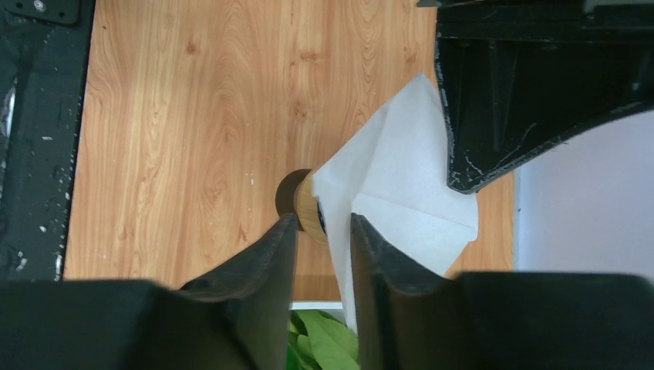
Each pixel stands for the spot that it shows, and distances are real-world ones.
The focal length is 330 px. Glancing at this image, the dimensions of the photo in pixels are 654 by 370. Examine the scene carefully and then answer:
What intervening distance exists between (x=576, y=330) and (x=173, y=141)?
1.529 ft

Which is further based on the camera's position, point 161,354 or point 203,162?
point 203,162

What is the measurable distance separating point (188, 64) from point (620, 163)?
0.650m

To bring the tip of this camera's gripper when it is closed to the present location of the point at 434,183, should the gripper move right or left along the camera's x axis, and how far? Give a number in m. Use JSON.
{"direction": "right", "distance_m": 0.063}

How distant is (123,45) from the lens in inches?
16.54

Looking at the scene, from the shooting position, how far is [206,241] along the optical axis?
17.43 inches

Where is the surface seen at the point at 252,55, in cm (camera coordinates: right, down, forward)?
(-10.3, -18.4, 47.6)

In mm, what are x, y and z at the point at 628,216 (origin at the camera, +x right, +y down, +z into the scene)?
(450, 49, 484)

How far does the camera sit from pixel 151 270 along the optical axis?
41.9 cm

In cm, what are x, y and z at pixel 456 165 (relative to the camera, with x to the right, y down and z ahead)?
(6.4, -0.8, 15.9)

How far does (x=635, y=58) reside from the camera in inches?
3.56

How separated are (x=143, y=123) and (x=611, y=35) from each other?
0.458m

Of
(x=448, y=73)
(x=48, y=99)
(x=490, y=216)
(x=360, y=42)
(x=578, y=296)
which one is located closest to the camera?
(x=578, y=296)

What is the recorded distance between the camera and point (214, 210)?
0.448 meters

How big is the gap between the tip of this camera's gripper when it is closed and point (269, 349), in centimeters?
7.6

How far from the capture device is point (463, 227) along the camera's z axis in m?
0.174

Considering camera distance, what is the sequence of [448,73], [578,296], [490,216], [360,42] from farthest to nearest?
[490,216], [360,42], [448,73], [578,296]

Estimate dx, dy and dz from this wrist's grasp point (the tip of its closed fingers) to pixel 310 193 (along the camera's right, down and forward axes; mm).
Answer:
(-7, -7, 181)

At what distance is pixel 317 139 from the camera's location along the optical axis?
502 millimetres

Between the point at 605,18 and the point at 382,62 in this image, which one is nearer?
the point at 605,18

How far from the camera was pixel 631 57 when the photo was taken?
0.299 ft

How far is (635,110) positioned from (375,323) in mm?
95

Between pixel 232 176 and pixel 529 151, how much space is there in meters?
0.390

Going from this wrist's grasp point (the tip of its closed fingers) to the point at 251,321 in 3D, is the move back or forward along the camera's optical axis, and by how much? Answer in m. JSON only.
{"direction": "back", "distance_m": 0.091}

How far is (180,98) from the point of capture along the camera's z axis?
44.1cm

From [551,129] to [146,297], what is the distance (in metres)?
0.134

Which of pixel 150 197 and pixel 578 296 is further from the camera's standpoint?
pixel 150 197
